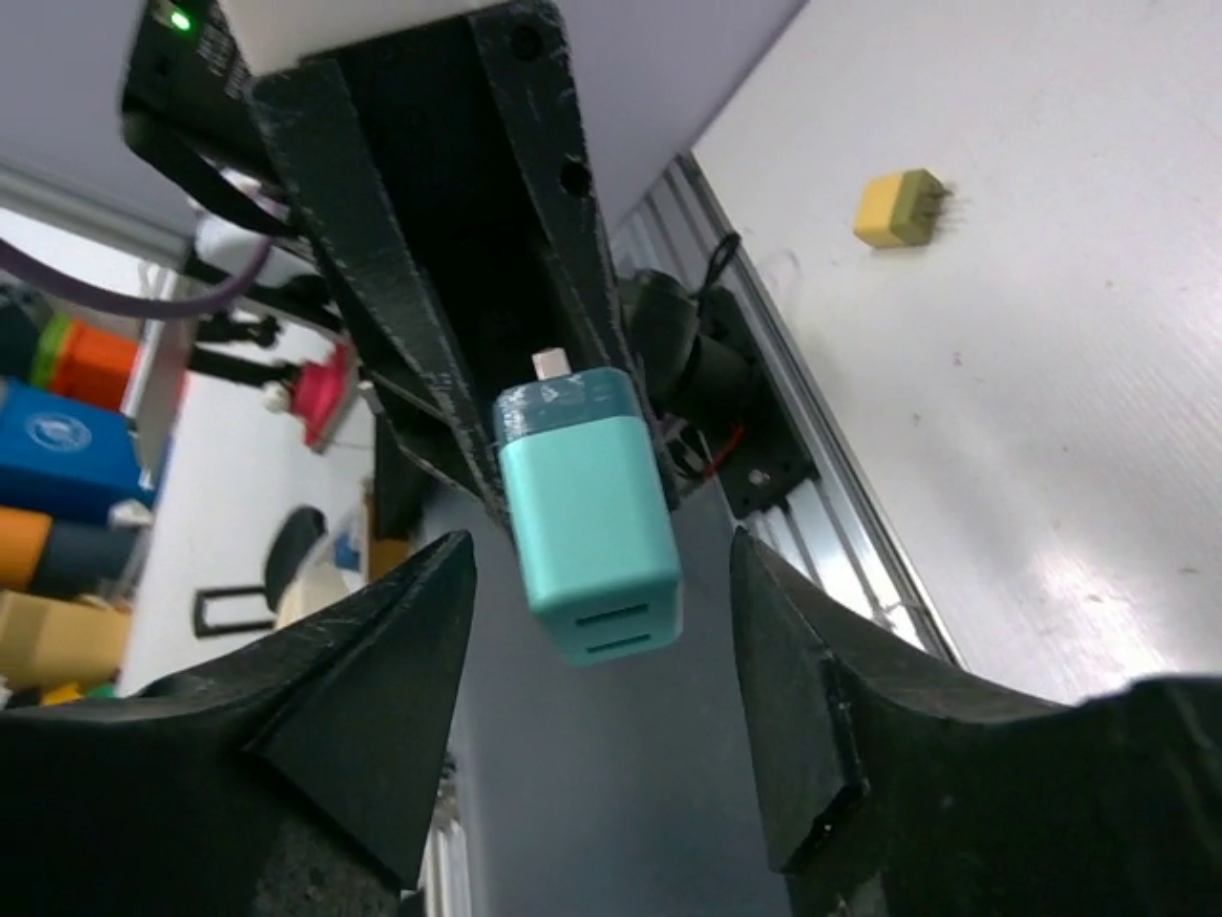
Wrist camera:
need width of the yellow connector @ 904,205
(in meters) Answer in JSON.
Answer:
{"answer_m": 0.052}
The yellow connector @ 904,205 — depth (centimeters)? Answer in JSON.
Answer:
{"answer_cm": 46.5}
